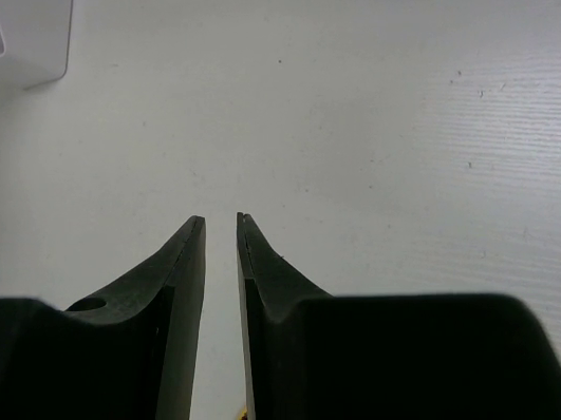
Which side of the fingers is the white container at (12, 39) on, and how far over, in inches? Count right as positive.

-8.3

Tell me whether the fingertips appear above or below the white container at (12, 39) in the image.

below

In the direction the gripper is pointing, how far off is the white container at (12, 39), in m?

0.277

